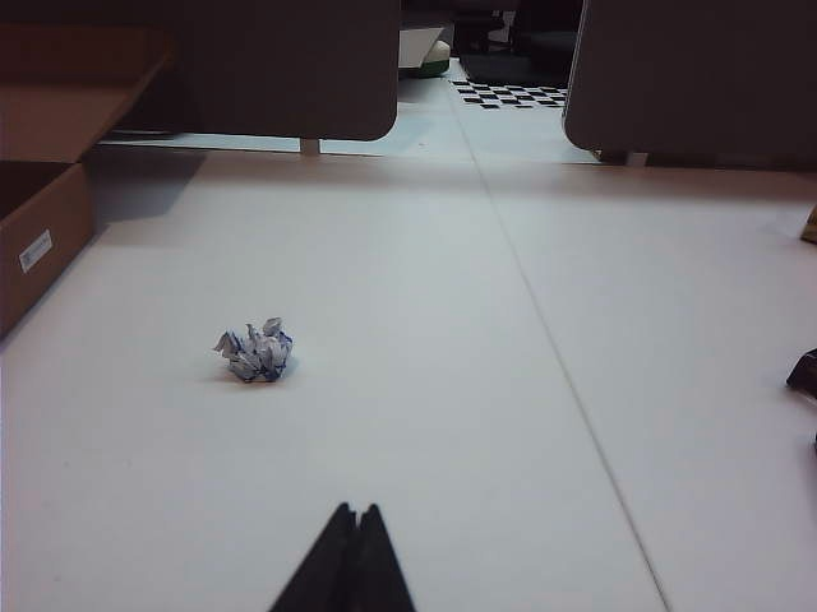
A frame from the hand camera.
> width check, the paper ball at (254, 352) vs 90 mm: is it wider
Nope
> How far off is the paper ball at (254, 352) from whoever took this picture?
The paper ball at (254, 352) has a depth from the camera of 337 mm.
